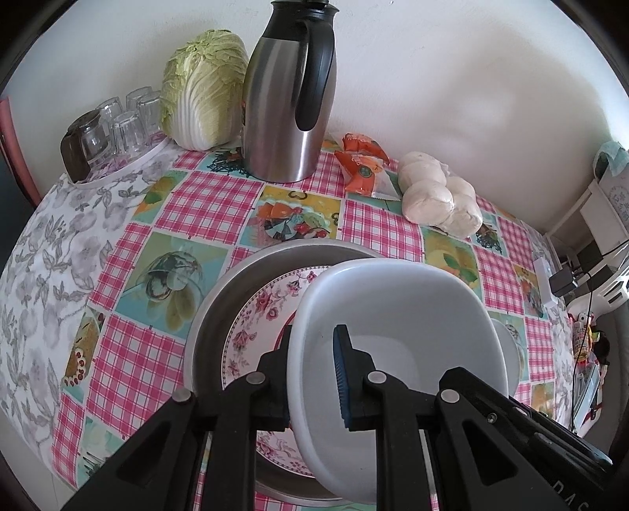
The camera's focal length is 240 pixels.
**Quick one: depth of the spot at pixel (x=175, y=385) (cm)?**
The depth of the spot at pixel (x=175, y=385) is 19 cm.

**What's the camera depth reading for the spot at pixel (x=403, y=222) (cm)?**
Relative to the camera, the spot at pixel (x=403, y=222) sits at a depth of 35 cm.

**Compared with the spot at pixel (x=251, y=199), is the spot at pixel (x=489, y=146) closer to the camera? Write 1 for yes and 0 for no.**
0

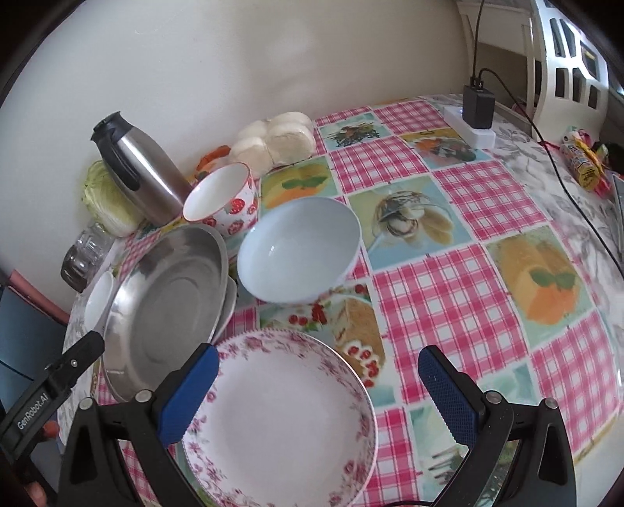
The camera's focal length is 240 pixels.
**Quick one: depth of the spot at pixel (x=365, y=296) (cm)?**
The depth of the spot at pixel (x=365, y=296) is 22 cm.

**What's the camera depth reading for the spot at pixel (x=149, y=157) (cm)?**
Relative to the camera, the spot at pixel (x=149, y=157) sits at a depth of 34 cm.

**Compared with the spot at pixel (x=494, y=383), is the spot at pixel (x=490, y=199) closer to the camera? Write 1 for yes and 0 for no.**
0

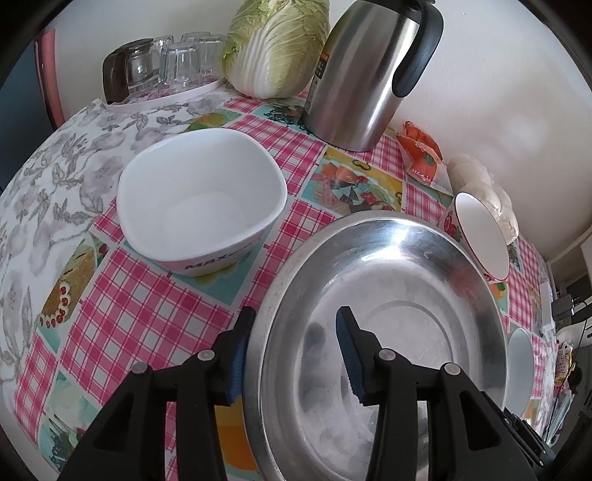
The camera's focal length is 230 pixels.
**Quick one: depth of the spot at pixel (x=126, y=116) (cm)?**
The depth of the spot at pixel (x=126, y=116) is 23 cm.

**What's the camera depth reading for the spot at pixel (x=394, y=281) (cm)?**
Relative to the camera, the spot at pixel (x=394, y=281) sits at a depth of 17 cm.

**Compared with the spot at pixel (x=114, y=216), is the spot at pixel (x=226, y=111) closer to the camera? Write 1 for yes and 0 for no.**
0

